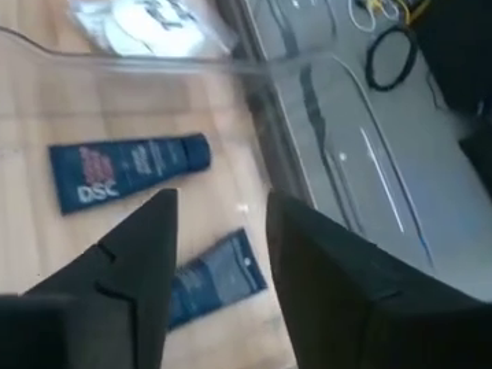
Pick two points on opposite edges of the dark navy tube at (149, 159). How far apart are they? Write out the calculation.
Physical span ≈ 10.4 cm
Opposite edges: (55, 180), (209, 146)
Span in the image = √((209 − 55)² + (180 − 146)²) = 158 px
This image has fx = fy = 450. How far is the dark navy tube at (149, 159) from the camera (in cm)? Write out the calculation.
Depth = focal length × physical span / span in the image = 450 × 10.4 / 158 = 29.6 cm
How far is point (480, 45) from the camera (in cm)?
202.3
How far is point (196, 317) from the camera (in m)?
0.26
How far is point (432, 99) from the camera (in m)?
2.17
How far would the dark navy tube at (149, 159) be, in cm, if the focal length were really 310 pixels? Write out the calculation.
Depth = focal length × physical span / span in the image = 310 × 10.4 / 158 = 20.4 cm
